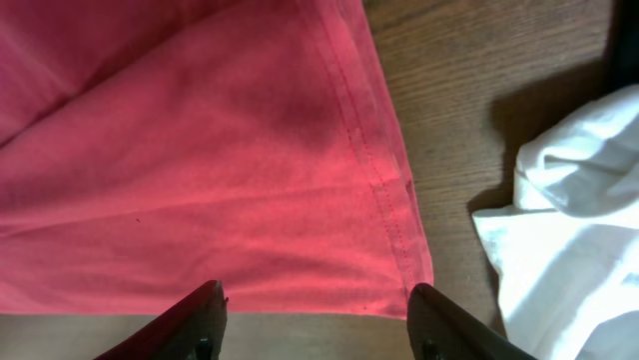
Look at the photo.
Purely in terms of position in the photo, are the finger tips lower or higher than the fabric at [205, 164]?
In the photo, the finger tips appear lower than the fabric at [205, 164].
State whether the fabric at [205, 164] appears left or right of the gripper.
Left, judging by the image.
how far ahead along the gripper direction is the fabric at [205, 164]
About 3.3 in, forward only.
